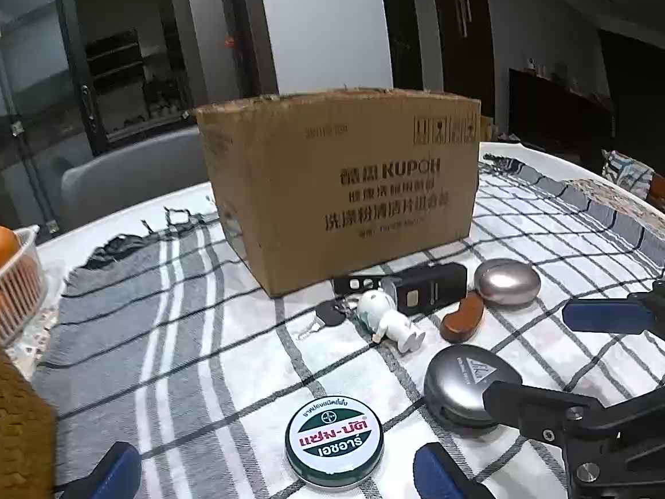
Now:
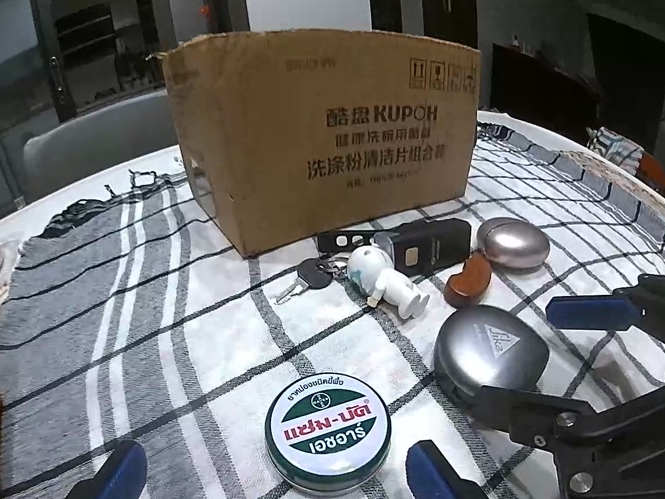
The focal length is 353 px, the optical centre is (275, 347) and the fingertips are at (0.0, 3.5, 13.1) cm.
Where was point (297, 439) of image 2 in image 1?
[309, 445]
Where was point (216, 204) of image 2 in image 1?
[246, 247]
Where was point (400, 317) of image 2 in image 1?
[399, 351]
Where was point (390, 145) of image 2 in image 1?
[397, 197]
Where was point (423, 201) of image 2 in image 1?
[430, 244]
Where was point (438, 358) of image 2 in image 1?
[428, 386]
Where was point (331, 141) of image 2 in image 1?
[345, 197]
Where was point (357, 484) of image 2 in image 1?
[355, 482]
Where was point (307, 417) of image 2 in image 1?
[318, 429]
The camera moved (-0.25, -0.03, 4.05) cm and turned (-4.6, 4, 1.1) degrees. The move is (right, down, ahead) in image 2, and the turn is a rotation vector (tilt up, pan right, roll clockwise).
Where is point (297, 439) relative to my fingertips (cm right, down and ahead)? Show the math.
In image 1: (309, 445)
Lens distortion: too large to triangulate
Depth by eye ≈ 12.5 cm
Right of the camera = (x - centre x) * depth / focal length = (297 - 275) * 12.5 / 353 = 0.8 cm
Down from the camera = (y - centre y) * depth / focal length = (439 - 347) * 12.5 / 353 = 3.3 cm
From the fingertips = (right, down, depth) - fingertips = (0.8, 3.3, 12.5) - (0.0, 3.5, 13.1) = (0.8, -0.2, -0.6) cm
Would the fingertips close on that exact spot? yes
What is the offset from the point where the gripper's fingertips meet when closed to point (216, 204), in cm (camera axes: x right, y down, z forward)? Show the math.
In image 1: (246, 247)
Lens distortion: too large to triangulate
Depth by eye ≈ 24.2 cm
Right of the camera ≈ -4.3 cm
Down from the camera ≈ -10.5 cm
From the fingertips = (right, down, depth) - fingertips = (-4.3, -10.5, 24.2) - (0.0, 3.5, 13.1) = (-4.3, -14.0, 11.1) cm
Would the fingertips close on that exact spot? no
